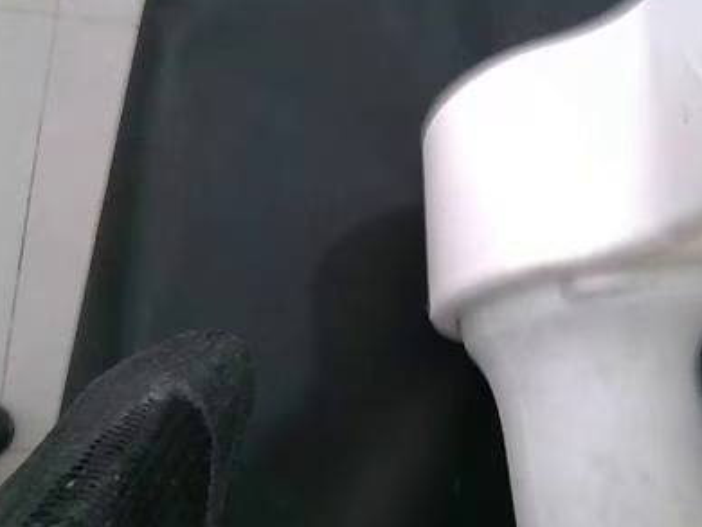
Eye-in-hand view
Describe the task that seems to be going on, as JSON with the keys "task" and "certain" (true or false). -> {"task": "possibly reaching for or handling the white object with the gripper", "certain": false}
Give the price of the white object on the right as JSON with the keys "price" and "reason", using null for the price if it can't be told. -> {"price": null, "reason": "The photo shows no price tag or other sign of what it cost."}
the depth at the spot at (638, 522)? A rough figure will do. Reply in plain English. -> Maybe 9 centimetres.
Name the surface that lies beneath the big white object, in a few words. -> A dark, nearly black surface
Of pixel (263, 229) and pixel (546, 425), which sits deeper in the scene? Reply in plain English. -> It would be pixel (263, 229).
